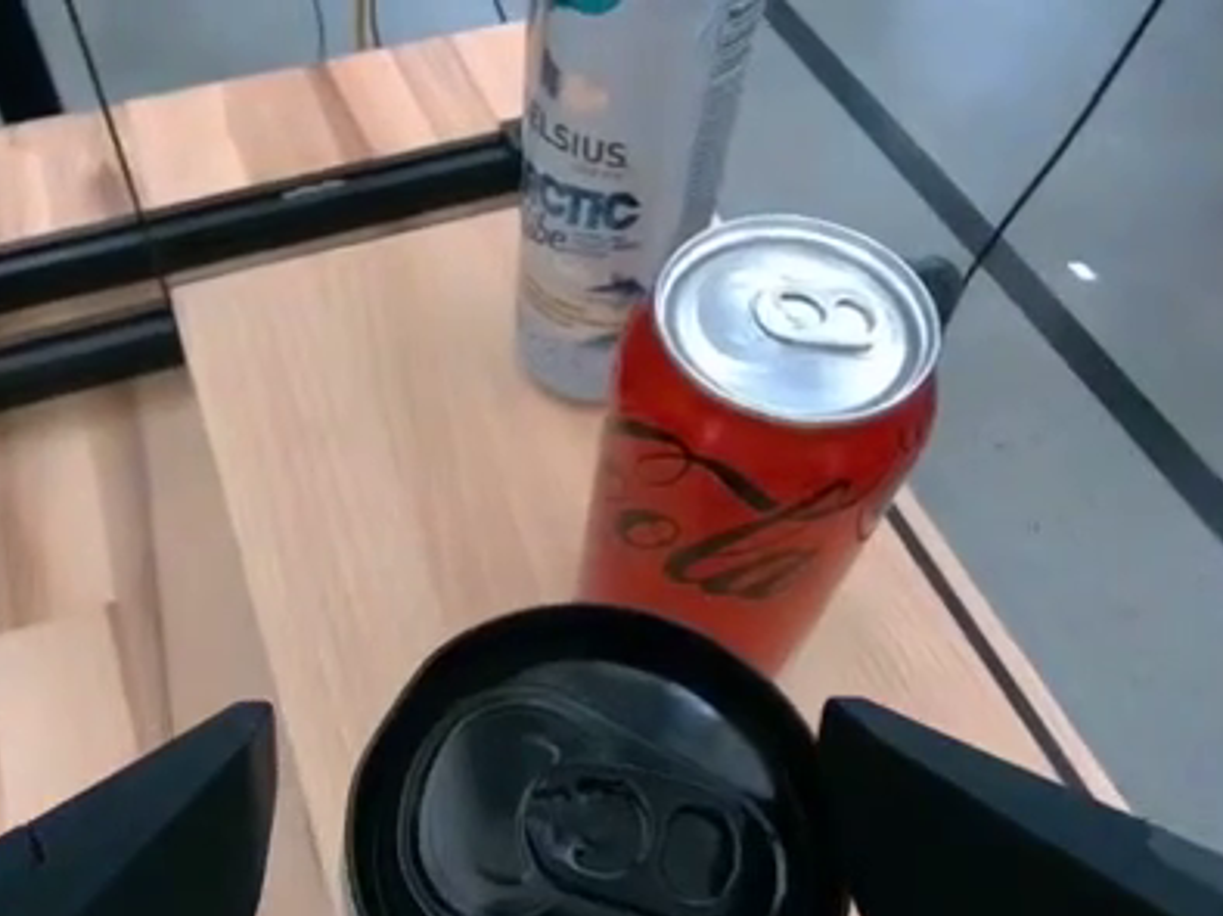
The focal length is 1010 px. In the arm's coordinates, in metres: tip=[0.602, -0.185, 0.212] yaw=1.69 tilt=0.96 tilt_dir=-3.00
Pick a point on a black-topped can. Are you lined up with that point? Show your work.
Black-topped can: at (600, 855)
Spot straight below the gripper: (564, 762)
Error right in the picture ≈ 0.004 m
Error up in the picture ≈ -0.011 m
Picture right, in the arm's axes = (cos(yaw), sin(yaw)) = (cos(1.69), sin(1.69)) = (-0.119, 0.993)
Picture up, in the arm's axes = (-sin(yaw), cos(yaw)) = (-0.993, -0.119)
Move = error right * picture right + error up * picture up = 0.004 * (-0.119, 0.993) + (-0.011) * (-0.993, -0.119) = (0.010, 0.005) m
Target = tip + move = (0.602, -0.185) + (0.010, 0.005) = (0.612, -0.180) m
Distance to move = sqrt(0.010^2 + 0.005^2) = 0.011 m
Lined up (within 0.02 m)? 0.011 < 0.02, so yes
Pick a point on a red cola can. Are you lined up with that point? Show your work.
Red cola can: at (758, 420)
Spot straight below the gripper: (564, 762)
Error right in the picture ≈ 0.042 m
Error up in the picture ≈ 0.082 m
Picture right, in the arm's axes = (cos(yaw), sin(yaw)) = (cos(1.69), sin(1.69)) = (-0.119, 0.993)
Picture up, in the arm's axes = (-sin(yaw), cos(yaw)) = (-0.993, -0.119)
Move = error right * picture right + error up * picture up = 0.042 * (-0.119, 0.993) + 0.082 * (-0.993, -0.119) = (-0.086, 0.032) m
Target = tip + move = (0.602, -0.185) + (-0.086, 0.032) = (0.516, -0.153) m
Distance to move = sqrt((-0.086)^2 + 0.032^2) = 0.092 m
Lined up (within 0.02 m)? 0.092 >= 0.02, so no
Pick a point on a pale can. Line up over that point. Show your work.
Pale can: at (628, 141)
Spot straight below the gripper: (564, 762)
Error right in the picture ≈ 0.027 m
Error up in the picture ≈ 0.183 m
Picture right, in the arm's axes = (cos(yaw), sin(yaw)) = (cos(1.69), sin(1.69)) = (-0.119, 0.993)
Picture up, in the arm's axes = (-sin(yaw), cos(yaw)) = (-0.993, -0.119)
Move = error right * picture right + error up * picture up = 0.027 * (-0.119, 0.993) + 0.183 * (-0.993, -0.119) = (-0.185, 0.005) m
Target = tip + move = (0.602, -0.185) + (-0.185, 0.005) = (0.417, -0.180) m
Distance to move = sqrt((-0.185)^2 + 0.005^2) = 0.185 m
Lined up before the move (within 0.02 m)? 0.185 >= 0.02, so no
